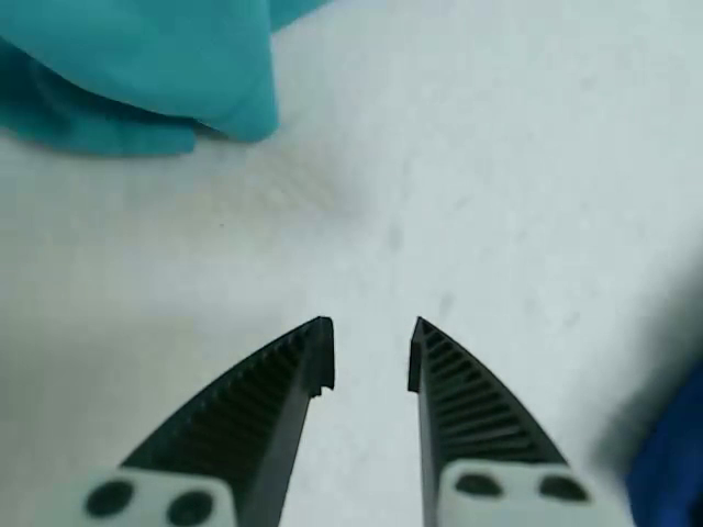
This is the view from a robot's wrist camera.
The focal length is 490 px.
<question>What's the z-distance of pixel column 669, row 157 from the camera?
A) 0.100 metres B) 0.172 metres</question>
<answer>B</answer>
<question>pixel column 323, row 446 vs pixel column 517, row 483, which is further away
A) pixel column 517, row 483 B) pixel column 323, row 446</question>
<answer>B</answer>
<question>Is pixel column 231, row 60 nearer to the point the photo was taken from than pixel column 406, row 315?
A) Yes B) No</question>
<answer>A</answer>
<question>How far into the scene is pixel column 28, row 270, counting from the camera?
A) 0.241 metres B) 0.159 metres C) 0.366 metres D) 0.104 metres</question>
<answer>B</answer>
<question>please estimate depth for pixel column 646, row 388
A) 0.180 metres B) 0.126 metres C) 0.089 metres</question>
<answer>A</answer>
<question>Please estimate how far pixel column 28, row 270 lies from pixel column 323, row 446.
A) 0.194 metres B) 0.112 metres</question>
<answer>B</answer>
